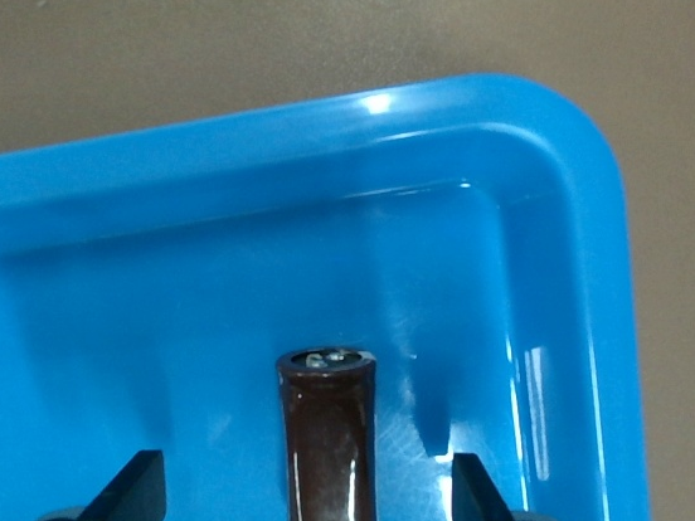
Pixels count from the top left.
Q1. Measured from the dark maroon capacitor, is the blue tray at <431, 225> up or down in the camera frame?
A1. up

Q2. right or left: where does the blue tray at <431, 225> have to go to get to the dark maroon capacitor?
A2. left

